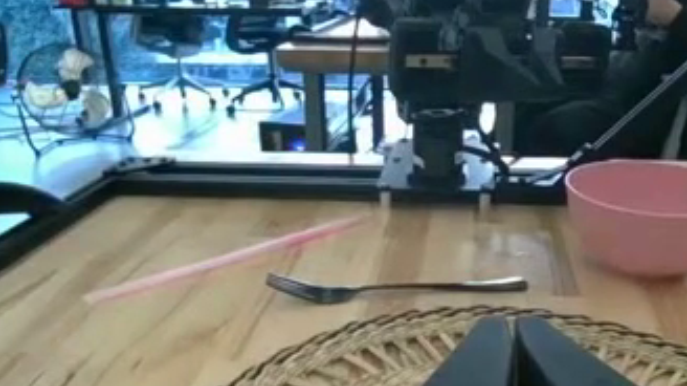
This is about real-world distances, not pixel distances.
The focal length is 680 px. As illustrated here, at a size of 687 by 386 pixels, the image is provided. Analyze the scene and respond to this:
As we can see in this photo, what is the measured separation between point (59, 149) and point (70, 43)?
30.24 inches

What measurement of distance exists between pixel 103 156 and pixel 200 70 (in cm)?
84.7

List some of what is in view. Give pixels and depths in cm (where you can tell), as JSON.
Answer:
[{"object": "thin pink stick", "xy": [216, 263], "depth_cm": 62.1}, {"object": "dark metal fork", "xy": [396, 288], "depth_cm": 55.1}, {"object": "pink bowl", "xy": [654, 210]}]

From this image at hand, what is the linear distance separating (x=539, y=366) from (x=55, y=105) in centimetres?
435.5

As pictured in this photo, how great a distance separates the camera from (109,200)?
2.589 ft

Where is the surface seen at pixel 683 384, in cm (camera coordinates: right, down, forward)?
(21.3, 12.0, 39.3)

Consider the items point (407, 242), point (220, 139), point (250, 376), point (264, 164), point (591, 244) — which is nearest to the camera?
point (250, 376)

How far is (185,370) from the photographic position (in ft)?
1.51

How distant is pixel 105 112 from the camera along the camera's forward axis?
4.11 m

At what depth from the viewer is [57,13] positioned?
4517mm

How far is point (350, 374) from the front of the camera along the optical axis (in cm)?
43.2

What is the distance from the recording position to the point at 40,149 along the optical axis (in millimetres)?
3879

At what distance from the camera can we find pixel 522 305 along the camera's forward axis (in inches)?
20.01

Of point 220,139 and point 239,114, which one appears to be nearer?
point 220,139

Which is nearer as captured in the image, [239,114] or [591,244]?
[591,244]

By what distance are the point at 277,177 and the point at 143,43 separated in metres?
3.56

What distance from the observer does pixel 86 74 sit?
414.2cm

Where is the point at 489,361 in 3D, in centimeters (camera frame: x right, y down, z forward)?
(1.8, 2.1, 8.3)
